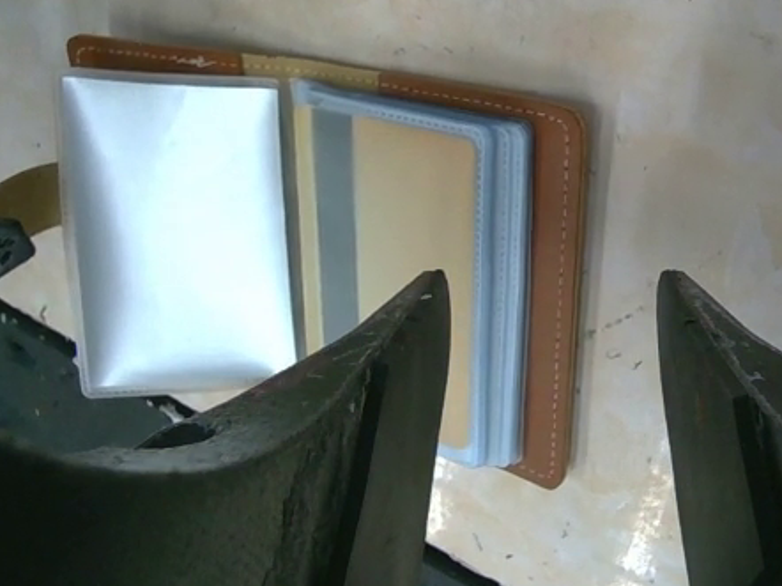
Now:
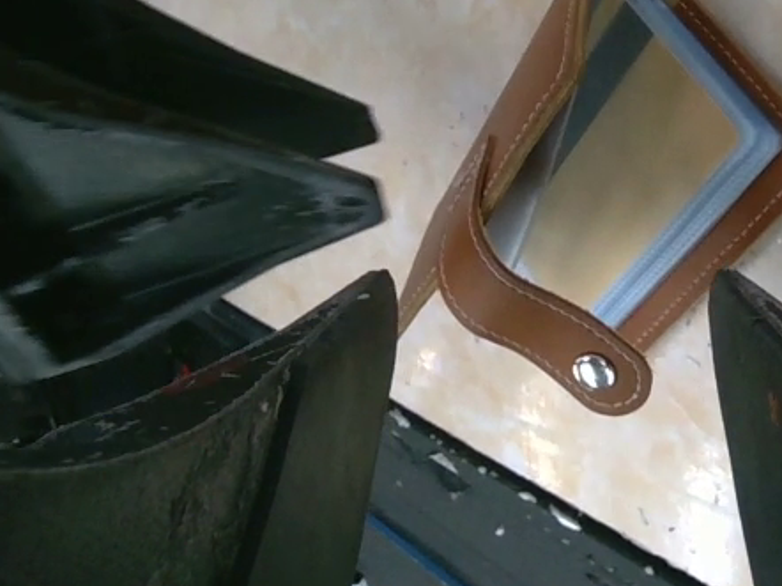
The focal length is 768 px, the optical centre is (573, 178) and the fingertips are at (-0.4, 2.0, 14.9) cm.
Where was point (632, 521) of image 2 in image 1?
[466, 545]
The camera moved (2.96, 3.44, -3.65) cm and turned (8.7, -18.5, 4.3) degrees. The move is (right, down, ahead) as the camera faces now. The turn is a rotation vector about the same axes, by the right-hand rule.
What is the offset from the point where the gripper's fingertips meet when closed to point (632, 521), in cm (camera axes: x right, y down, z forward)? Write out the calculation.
Match in image 1: (466, 545)
Lens distortion: small
Without the rotation = (466, 545) rotated by (-8.7, 18.5, -4.3) degrees = (754, 706)
Parallax in y = 706 - 521 = 185 px
Pixels from centre = 706 - 178 = 528 px
Depth = (focal length * move down - pixels from centre * move ahead) / parallax = (768 * 3.44 - 528 * (-3.65)) / 185 = (2641.92 - (-1927.2)) / 185 = 4569.12 / 185 = 24.7 cm
Right of the camera = (x - centre x) * depth / focal length = (632 - 573) * 24.7 / 768 = 1.9 cm
Down from the camera = (y - centre y) * depth / focal length = (521 - 178) * 24.7 / 768 = 11.0 cm
From the fingertips = (right, down, depth) - fingertips = (1.9, 11.0, 24.7) - (-0.4, 2.0, 14.9) = (2.3, 9.0, 9.8) cm
Between the fingers? no
